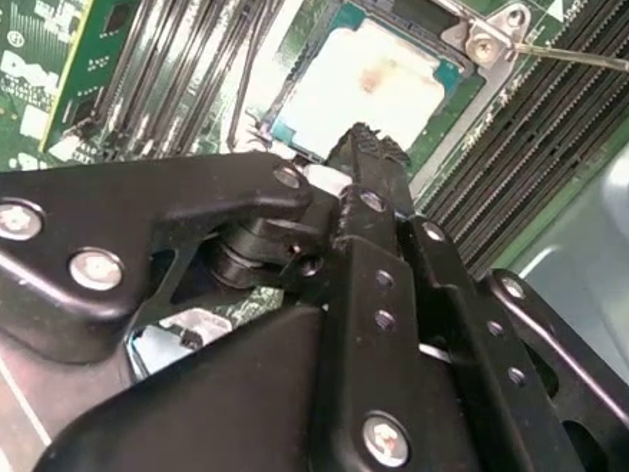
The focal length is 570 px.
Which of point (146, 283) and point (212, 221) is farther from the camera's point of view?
point (212, 221)

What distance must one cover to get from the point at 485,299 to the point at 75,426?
0.072 metres

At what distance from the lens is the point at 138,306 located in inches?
2.79

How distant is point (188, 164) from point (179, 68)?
0.098m

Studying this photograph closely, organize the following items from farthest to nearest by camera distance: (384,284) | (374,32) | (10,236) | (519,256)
(519,256), (374,32), (384,284), (10,236)

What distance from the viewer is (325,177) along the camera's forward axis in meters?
0.138

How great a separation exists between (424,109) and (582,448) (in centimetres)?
11.6

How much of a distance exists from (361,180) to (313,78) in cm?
6.0

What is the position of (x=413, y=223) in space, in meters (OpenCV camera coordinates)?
(0.022, -0.003, 0.127)

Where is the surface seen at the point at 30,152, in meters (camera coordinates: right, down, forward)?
(-0.106, -0.031, 0.212)

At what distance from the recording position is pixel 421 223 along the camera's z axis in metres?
0.130

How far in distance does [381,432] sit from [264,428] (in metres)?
0.013

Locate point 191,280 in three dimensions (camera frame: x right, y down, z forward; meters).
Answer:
(-0.023, 0.008, 0.106)

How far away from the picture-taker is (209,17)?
0.578 feet

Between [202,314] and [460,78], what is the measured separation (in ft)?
0.486

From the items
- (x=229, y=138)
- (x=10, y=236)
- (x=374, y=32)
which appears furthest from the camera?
(x=229, y=138)

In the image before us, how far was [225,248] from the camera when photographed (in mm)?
107

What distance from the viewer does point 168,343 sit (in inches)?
11.15

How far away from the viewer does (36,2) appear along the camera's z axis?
17.8 cm

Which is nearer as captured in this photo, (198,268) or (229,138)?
(198,268)

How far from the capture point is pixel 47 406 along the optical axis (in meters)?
0.063

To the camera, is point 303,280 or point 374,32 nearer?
point 303,280

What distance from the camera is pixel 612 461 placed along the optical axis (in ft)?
0.313
